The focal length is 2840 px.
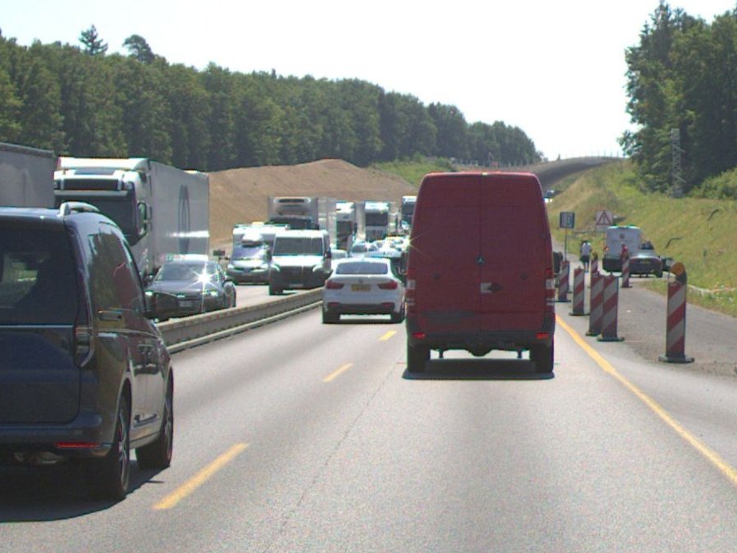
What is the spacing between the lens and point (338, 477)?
63.5 feet

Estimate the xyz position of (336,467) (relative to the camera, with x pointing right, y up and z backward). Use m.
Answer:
(-0.22, -1.34, -20.16)

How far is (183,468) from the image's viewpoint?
19.9 meters

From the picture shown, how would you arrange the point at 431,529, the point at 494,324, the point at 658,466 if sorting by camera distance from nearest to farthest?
1. the point at 431,529
2. the point at 658,466
3. the point at 494,324

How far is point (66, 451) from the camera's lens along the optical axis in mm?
15959

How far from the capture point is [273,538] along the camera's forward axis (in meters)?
15.4

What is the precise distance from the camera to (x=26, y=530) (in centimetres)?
1575

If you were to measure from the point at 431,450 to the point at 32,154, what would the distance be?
29.8 metres

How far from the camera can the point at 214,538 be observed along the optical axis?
1526 cm

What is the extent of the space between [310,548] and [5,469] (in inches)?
101

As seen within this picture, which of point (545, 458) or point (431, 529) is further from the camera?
point (545, 458)

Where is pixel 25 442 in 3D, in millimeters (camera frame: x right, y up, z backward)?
(-1915, -924, -16006)

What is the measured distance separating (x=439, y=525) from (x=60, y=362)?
2318mm

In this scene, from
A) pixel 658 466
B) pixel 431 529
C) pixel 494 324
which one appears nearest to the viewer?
pixel 431 529

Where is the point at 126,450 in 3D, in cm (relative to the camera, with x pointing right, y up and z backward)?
(-139, -100, -1646)

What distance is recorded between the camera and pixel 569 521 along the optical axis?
1641 cm

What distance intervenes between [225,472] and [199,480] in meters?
0.69

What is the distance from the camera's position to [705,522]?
16.4 m

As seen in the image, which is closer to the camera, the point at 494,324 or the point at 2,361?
the point at 2,361

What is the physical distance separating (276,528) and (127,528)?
830 millimetres

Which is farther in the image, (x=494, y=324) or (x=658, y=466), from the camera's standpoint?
(x=494, y=324)

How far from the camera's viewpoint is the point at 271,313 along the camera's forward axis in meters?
59.0

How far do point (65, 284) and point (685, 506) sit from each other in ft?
13.3
